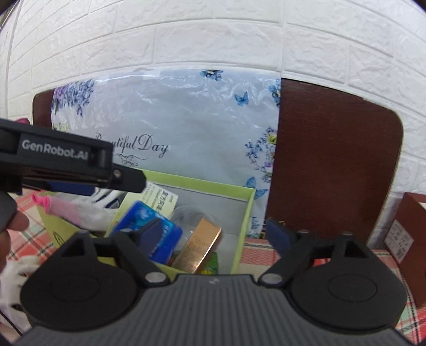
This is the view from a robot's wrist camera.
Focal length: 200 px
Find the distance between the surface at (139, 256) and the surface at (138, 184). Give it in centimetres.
8.2 centimetres
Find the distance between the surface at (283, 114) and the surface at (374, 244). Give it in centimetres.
30.1 centimetres
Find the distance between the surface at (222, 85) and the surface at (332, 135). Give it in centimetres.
16.4 centimetres
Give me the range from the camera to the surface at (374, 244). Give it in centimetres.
26.2 centimetres
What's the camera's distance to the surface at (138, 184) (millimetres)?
142 millimetres
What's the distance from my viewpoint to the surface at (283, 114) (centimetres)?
23.9 centimetres
